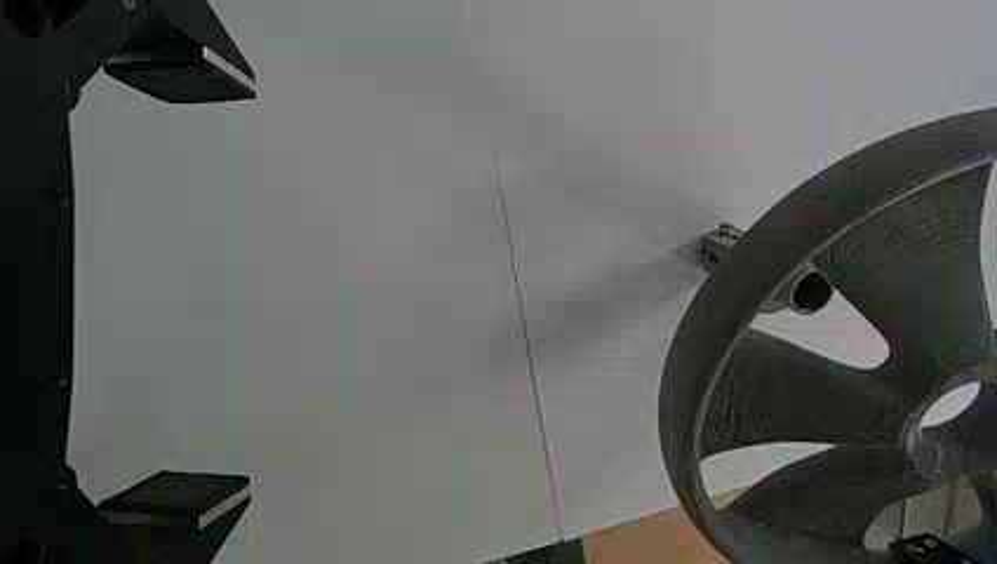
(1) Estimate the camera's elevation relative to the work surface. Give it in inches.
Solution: About 16.8 inches
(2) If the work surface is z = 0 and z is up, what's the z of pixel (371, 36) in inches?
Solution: About 0.0 inches
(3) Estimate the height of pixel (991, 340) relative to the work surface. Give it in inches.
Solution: About 10.0 inches
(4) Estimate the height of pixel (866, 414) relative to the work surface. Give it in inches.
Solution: About 9.5 inches
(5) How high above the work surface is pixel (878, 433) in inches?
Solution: About 9.6 inches
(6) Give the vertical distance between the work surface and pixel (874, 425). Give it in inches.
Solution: About 9.6 inches
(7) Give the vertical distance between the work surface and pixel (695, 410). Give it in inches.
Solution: About 9.5 inches
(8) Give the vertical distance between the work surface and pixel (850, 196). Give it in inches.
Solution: About 9.9 inches
